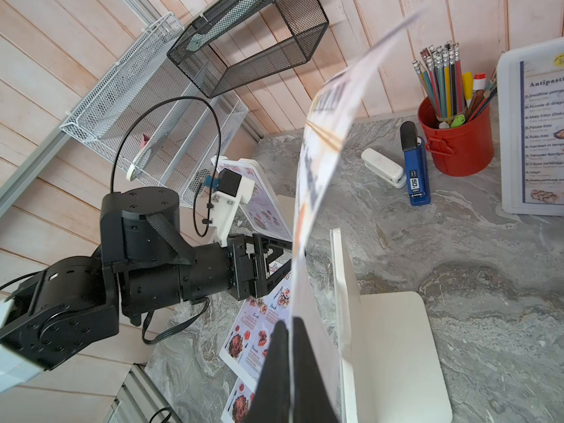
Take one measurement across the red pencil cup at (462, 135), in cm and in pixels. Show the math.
Actual span: about 9.9 cm
Edges: (425, 139), (491, 132)
Apparent span = sqrt((491 - 425)^2 + (139 - 132)^2) = 66 px
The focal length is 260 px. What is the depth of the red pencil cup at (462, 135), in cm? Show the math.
Distance = focal length * actual span / apparent span = 260 * 9.9 / 66 = 39.0 cm
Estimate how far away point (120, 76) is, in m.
0.589
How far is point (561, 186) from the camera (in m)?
0.336
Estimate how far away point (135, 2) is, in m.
0.681
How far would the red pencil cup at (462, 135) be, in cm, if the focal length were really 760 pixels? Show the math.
Distance = focal length * actual span / apparent span = 760 * 9.9 / 66 = 114.0 cm
